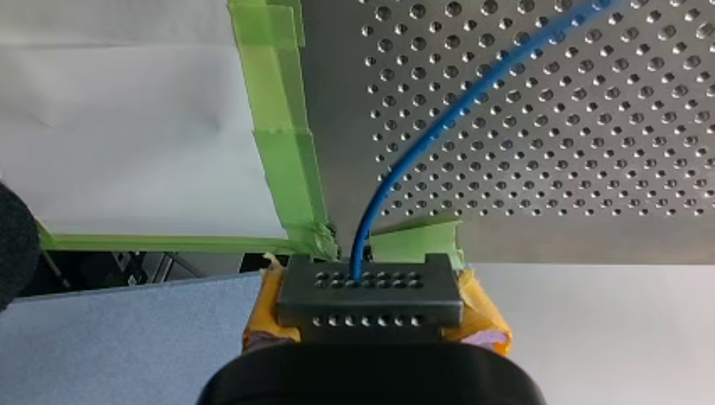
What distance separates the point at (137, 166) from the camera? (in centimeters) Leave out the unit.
41.5
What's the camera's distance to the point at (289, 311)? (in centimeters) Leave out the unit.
11.2
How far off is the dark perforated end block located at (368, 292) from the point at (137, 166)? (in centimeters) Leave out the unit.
35.8
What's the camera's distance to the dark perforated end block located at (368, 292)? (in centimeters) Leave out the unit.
11.3
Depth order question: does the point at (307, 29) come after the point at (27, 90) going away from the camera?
no
